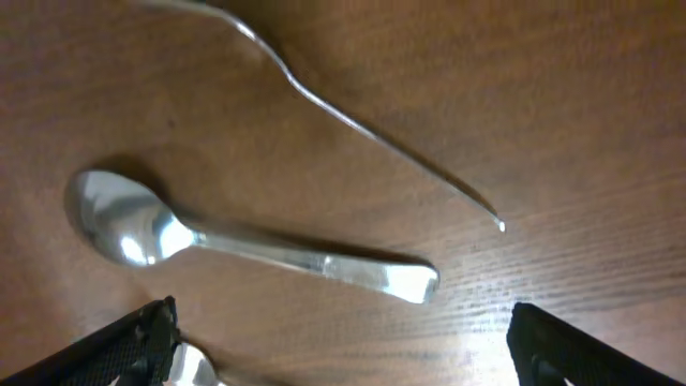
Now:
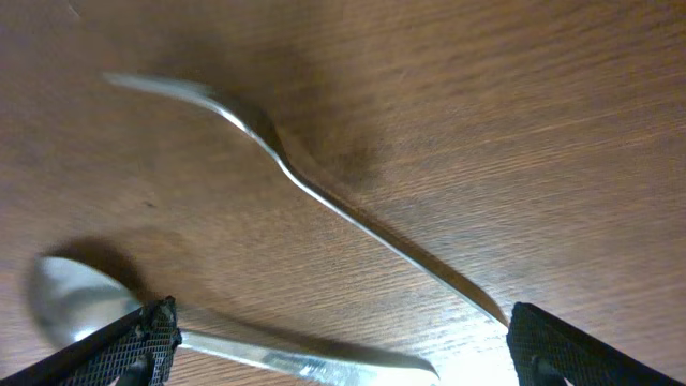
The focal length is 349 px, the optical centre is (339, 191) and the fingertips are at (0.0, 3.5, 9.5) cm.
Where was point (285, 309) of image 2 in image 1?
[298, 216]
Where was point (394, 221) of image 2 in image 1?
[396, 130]
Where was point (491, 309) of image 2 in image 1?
[487, 208]
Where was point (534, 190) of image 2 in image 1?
[525, 97]
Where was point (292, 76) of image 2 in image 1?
out of view
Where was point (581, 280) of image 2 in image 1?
[570, 182]
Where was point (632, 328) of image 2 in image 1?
[618, 227]
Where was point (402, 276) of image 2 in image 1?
[403, 182]
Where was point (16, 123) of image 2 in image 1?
[42, 48]
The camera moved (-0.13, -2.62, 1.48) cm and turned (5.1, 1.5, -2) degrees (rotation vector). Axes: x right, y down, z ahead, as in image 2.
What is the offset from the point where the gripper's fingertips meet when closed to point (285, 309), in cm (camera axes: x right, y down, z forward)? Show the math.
Match in image 1: (298, 216)
Lens distortion: small
With the camera's turn undone = (298, 216) rotated by (-5.1, -1.5, 2) degrees = (287, 246)
Disparity in y = 246 - 309 = -63 px
Pixels from centre = 246 - 191 = 55 px
Depth = (focal length × move down - pixels from centre × move ahead) / disparity = (349 × (-2.62) - 55 × 1.48) / (-63) = (-914.38 - 81.4) / (-63) = -995.78 / (-63) = 15.8 cm
Right of the camera = (x - centre x) × depth / focal length = (285 - 339) × 15.8 / 349 = -2.4 cm
Down from the camera = (y - centre y) × depth / focal length = (309 - 191) × 15.8 / 349 = 5.3 cm
Offset = (right, down, depth) - fingertips = (-2.4, 5.3, 15.8) - (0.0, 3.5, 9.5) = (-2.4, 1.8, 6.3) cm
Between the fingers? no
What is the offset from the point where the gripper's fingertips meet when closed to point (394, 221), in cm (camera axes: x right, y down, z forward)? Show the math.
Match in image 1: (396, 130)
Lens distortion: small
With the camera's turn undone = (396, 130) rotated by (-5.1, -1.5, 2) degrees = (388, 164)
Disparity in y = 164 - 221 = -57 px
Pixels from centre = 164 - 191 = -27 px
Depth = (focal length × move down - pixels from centre × move ahead) / disparity = (349 × (-2.62) - (-27) × 1.48) / (-57) = (-914.38 - (-39.96)) / (-57) = -874.42 / (-57) = 15.3 cm
Right of the camera = (x - centre x) × depth / focal length = (394 - 339) × 15.3 / 349 = 2.4 cm
Down from the camera = (y - centre y) × depth / focal length = (221 - 191) × 15.3 / 349 = 1.3 cm
Offset = (right, down, depth) - fingertips = (2.4, 1.3, 15.3) - (0.0, 3.5, 9.5) = (2.4, -2.2, 5.8) cm
Between the fingers? no
